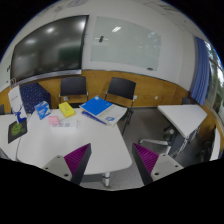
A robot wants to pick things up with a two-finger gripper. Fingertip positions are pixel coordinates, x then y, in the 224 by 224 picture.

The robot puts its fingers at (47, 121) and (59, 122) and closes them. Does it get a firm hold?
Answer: Yes

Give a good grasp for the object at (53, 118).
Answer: [[47, 121], [60, 121]]

